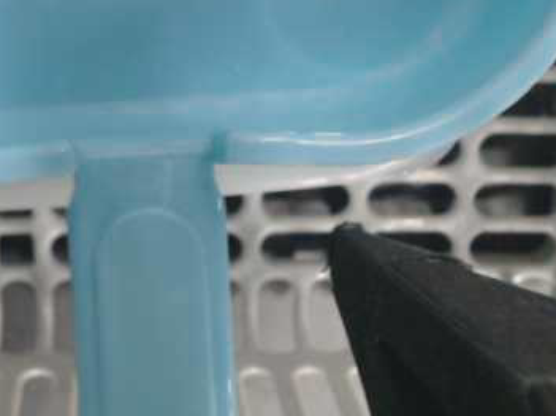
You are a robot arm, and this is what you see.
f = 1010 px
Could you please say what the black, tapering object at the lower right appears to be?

A gripper finger

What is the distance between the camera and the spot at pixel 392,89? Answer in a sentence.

The z-distance from the camera to the spot at pixel 392,89 is 16.5 centimeters.

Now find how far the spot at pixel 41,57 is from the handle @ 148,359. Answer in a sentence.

A straight line from the handle @ 148,359 to the spot at pixel 41,57 would be 5.8 centimeters long.

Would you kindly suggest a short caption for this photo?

Blue utensil over a slotted grey surface

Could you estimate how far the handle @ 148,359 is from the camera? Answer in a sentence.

The handle @ 148,359 lies at roughly 14.7 centimeters from the camera.

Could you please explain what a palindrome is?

A palindrome is a word or phrase that reads the same forwards and backwards, such as "level".

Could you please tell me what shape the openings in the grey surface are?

Elongated with rounded ends

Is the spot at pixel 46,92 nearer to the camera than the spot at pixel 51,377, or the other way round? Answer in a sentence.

The spot at pixel 51,377 and the spot at pixel 46,92 differ in depth, and the closer of them is the spot at pixel 46,92.

